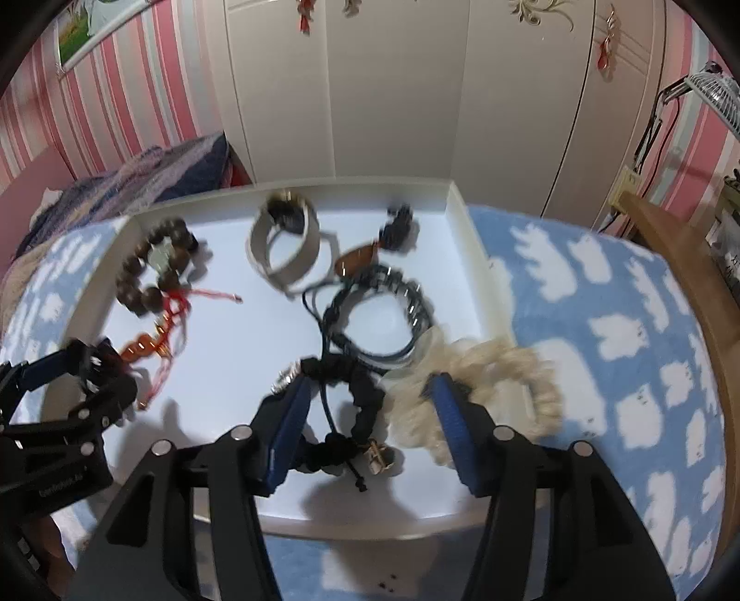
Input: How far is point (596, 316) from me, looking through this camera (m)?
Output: Around 0.176 metres.
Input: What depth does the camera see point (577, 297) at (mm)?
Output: Somewhere near 188 millimetres.
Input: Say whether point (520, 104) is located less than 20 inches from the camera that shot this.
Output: nope
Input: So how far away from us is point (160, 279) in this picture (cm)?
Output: It's about 17.4 centimetres away.
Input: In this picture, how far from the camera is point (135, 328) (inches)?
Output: Maybe 6.7 inches.
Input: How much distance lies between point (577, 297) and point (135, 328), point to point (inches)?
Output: I'd say 14.1 inches.
